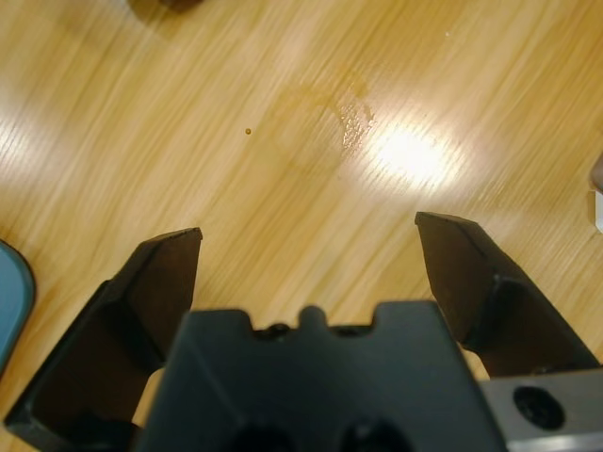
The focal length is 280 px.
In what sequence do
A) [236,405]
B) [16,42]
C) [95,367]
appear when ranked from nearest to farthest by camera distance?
[236,405] → [95,367] → [16,42]

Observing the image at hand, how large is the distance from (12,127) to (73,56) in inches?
2.60

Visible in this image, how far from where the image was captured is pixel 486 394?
4.7cm

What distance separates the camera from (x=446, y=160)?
0.194m

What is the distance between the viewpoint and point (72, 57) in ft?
0.598

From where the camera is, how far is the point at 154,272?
0.084 metres

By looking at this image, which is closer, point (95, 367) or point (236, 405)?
point (236, 405)

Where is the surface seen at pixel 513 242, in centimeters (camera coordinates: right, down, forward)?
(14.8, -0.1, 20.0)

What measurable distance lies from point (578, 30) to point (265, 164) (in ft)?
0.789

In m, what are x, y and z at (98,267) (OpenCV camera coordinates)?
(-0.148, 0.017, 0.197)

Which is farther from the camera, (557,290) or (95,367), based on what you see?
(557,290)

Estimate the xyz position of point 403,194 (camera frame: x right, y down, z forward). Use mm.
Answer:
(67, -35, 196)

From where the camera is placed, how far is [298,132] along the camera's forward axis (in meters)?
0.190

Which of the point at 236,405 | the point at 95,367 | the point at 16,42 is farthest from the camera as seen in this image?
the point at 16,42

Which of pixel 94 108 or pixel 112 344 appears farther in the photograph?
pixel 94 108

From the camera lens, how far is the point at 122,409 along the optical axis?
7.4 centimetres

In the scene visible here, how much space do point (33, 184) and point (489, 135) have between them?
318 mm

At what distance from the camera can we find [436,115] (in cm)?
19.0

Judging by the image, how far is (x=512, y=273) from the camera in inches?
2.87

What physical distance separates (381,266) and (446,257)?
10.5cm

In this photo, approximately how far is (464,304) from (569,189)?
18.7 cm

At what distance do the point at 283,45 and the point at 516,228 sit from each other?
0.205 meters

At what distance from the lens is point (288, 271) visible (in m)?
0.200
